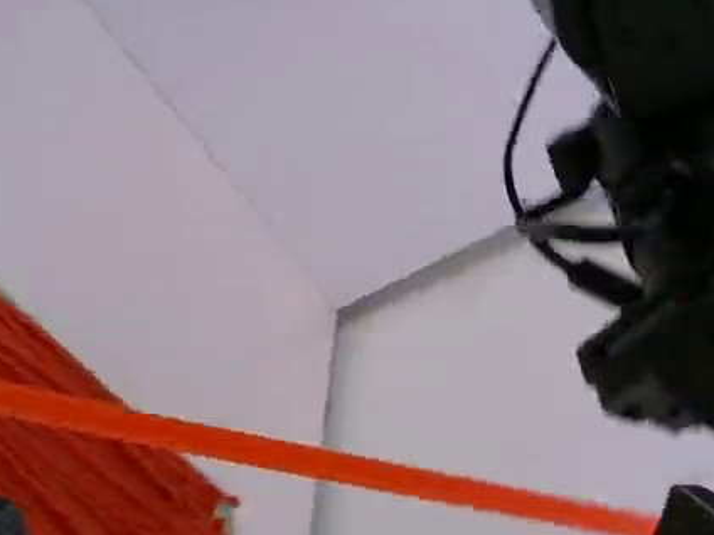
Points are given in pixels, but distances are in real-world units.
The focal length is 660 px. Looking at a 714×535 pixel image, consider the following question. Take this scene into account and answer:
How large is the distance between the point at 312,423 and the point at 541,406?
0.857ft

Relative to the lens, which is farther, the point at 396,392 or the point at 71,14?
the point at 396,392

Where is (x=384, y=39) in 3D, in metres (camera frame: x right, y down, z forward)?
(0.030, -0.252, 0.738)

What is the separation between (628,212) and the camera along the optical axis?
0.236 m

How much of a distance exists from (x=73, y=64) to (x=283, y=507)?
0.486m

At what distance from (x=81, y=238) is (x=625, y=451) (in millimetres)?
508

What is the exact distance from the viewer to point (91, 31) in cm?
71.0

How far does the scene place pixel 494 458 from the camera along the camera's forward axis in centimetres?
64.8

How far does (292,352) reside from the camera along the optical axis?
797 mm

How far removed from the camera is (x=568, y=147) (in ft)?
0.929

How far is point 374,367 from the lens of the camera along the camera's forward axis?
33.49 inches

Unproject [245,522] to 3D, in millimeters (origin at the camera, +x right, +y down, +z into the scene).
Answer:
(-100, 227, 579)

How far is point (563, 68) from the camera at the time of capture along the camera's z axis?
74.6 cm

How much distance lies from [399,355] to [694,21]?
663 millimetres

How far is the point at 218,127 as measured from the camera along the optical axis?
0.805 m

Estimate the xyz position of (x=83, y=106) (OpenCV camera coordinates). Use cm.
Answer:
(-26.6, -15.6, 63.7)

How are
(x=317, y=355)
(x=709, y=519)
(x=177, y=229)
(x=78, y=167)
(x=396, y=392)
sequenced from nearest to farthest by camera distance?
(x=709, y=519) < (x=78, y=167) < (x=177, y=229) < (x=396, y=392) < (x=317, y=355)

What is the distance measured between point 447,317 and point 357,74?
1.052 ft

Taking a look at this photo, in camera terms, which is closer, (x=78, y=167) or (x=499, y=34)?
(x=78, y=167)

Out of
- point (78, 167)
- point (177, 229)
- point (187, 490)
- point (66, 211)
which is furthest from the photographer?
point (177, 229)

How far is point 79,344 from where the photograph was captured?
0.501 m

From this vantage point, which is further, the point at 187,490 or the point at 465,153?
the point at 465,153

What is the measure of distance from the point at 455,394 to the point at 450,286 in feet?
0.652
